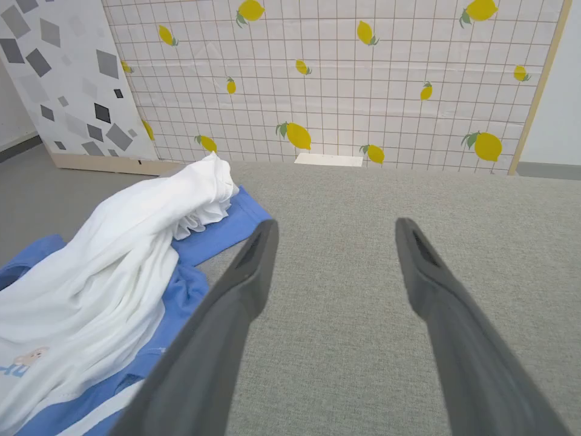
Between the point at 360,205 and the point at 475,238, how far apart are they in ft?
0.42

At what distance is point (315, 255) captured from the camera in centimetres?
28.5

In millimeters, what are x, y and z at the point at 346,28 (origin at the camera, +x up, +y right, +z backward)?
(495, 144, -732)

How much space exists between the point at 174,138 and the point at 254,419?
1.07m

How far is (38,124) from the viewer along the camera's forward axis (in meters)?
1.23

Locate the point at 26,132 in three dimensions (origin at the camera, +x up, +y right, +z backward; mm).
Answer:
(439, -1346, -1591)

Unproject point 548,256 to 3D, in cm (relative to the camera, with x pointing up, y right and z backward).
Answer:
(-3.7, 24.3, -24.9)

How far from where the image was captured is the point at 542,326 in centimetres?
19.8

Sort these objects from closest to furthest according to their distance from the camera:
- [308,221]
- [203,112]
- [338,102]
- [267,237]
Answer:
1. [267,237]
2. [308,221]
3. [338,102]
4. [203,112]

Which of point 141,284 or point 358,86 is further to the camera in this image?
point 358,86

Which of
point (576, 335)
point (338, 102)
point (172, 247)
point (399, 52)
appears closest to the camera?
point (576, 335)

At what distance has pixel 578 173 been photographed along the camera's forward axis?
3.070 ft

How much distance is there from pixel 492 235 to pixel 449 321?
27.4 cm

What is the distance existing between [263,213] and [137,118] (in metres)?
0.96

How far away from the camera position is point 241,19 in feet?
2.60

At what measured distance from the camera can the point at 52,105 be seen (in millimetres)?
1151

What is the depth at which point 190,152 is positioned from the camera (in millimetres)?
1114

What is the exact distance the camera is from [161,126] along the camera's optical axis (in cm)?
108.2

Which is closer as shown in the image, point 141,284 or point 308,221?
point 141,284

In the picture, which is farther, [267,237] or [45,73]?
[45,73]

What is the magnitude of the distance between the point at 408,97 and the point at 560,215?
598 millimetres

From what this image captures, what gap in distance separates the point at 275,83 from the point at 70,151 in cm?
96.2

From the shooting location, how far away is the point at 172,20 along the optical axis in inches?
33.22
